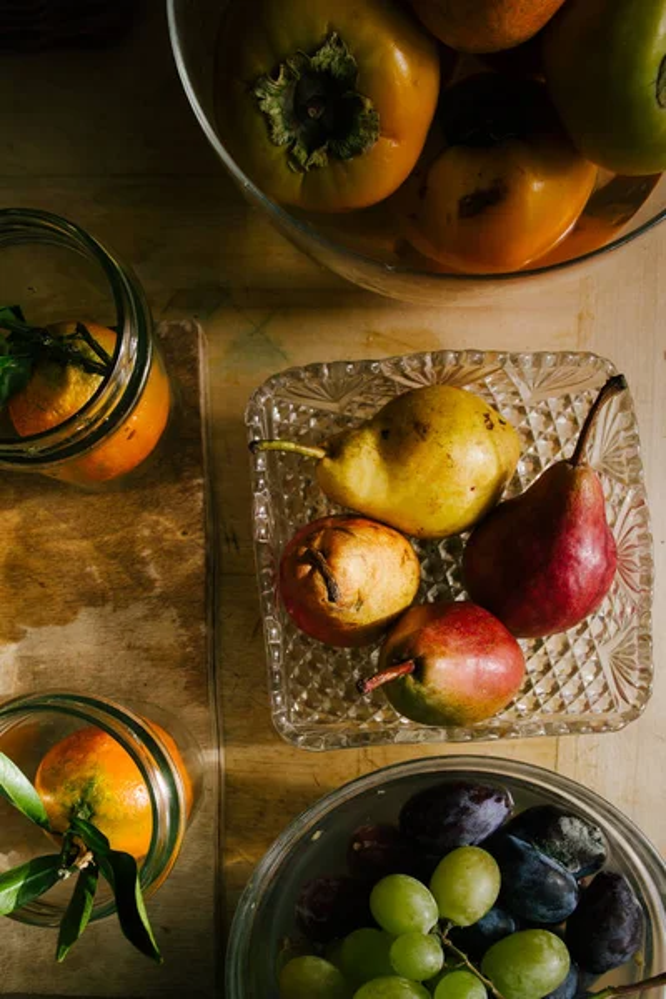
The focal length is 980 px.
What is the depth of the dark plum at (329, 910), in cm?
56.6
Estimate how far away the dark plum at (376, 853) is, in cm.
57.6
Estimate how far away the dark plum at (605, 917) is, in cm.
55.1
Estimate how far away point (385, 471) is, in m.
0.57
